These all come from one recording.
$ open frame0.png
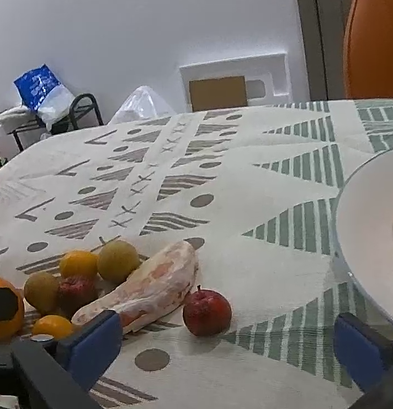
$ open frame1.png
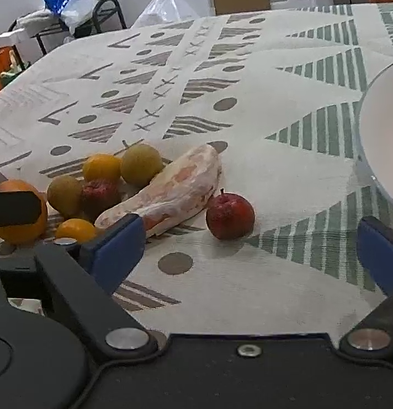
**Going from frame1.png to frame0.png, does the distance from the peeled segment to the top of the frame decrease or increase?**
increase

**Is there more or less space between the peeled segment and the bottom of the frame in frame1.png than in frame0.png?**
more

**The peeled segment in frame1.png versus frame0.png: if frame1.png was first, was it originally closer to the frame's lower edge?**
no

